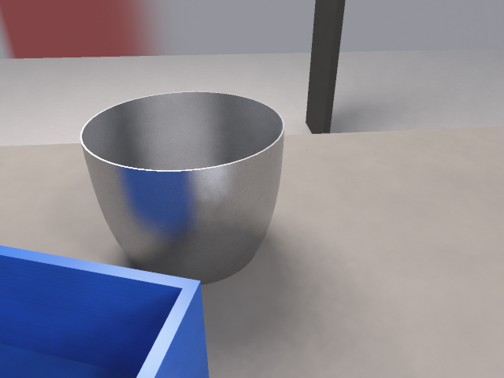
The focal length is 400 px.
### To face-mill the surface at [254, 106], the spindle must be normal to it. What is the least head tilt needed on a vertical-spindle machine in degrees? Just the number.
90

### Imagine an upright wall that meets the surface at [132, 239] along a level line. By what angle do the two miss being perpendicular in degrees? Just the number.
82

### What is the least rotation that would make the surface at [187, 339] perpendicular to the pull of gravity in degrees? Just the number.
90

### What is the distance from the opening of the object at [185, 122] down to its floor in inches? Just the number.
5.1

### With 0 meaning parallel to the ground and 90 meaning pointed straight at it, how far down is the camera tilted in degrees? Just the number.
32

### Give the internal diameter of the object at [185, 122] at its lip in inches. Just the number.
6.8

